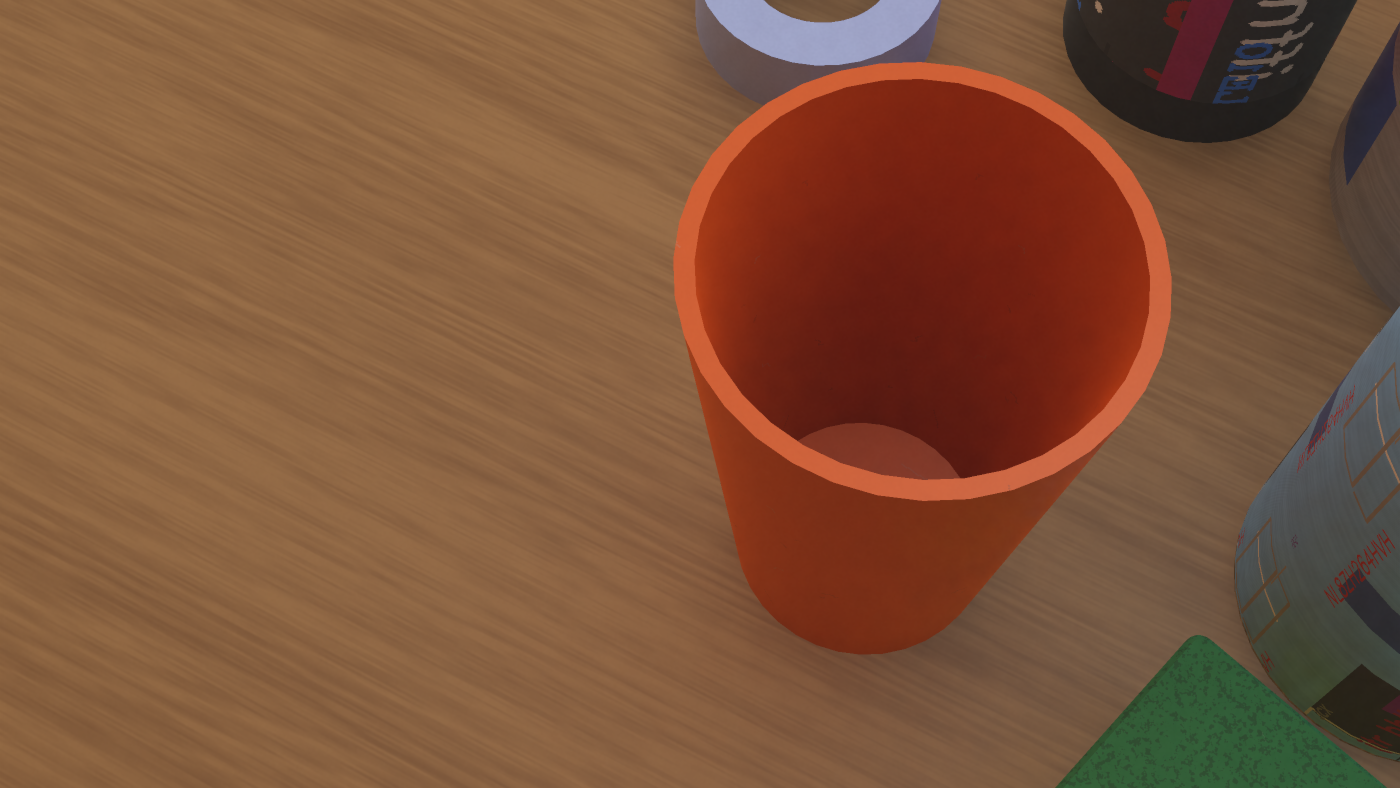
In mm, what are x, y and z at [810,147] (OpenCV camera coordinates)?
(17, -38, 276)

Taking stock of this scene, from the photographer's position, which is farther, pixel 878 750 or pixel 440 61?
pixel 440 61

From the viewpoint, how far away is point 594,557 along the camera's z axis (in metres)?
0.350

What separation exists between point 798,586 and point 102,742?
0.134 m

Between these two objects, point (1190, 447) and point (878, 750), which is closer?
point (878, 750)

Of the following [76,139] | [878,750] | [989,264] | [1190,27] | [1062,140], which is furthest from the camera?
[76,139]

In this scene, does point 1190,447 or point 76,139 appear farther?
point 76,139

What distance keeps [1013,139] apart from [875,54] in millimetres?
107

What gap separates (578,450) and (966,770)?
0.318ft

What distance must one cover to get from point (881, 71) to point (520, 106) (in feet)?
0.463

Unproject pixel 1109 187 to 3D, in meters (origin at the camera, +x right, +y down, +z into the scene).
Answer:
(0.059, -0.030, 0.263)

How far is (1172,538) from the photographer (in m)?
0.351

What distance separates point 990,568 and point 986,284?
0.048 m

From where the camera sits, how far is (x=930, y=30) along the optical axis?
1.270 feet

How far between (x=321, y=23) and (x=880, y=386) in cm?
15.4

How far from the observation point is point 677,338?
36.9cm

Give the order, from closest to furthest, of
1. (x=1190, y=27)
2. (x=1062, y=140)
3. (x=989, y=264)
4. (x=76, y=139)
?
(x=1062, y=140)
(x=989, y=264)
(x=1190, y=27)
(x=76, y=139)

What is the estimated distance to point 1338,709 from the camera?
320 millimetres

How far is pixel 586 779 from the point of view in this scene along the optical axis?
332mm

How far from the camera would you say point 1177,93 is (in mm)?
374

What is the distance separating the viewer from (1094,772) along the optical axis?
0.294 metres

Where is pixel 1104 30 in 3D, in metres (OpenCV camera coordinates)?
(0.084, -0.075, 0.375)

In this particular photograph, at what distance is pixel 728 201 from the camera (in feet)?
0.880
